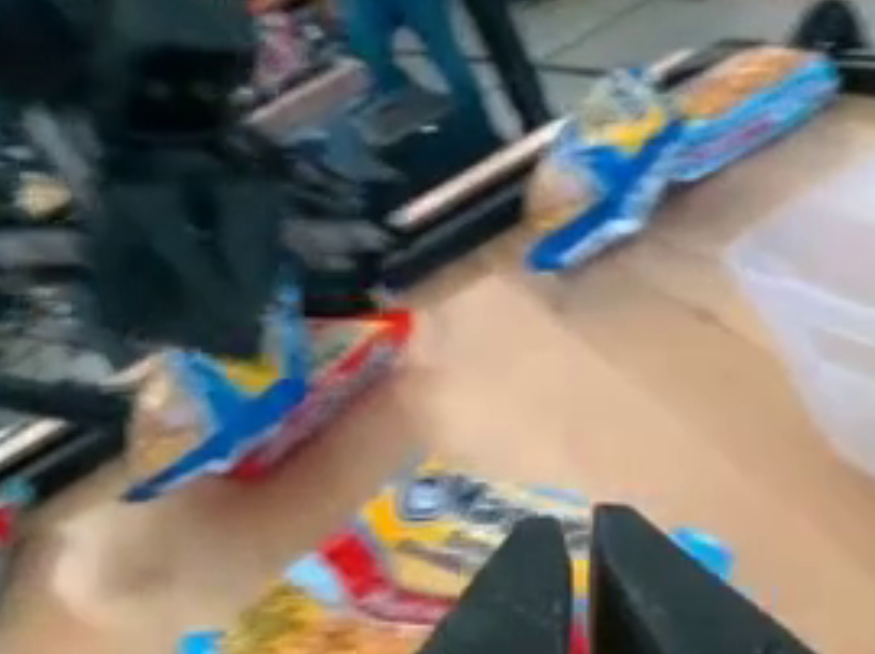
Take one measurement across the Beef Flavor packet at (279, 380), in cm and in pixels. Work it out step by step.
Actual size: about 17.6 cm
Edges: (130, 458), (409, 314)
Apparent size = sqrt((409 - 130)^2 + (458 - 314)^2) = 314 px
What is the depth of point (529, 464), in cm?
46.2
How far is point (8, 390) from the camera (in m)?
0.692
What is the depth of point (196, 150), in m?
0.397
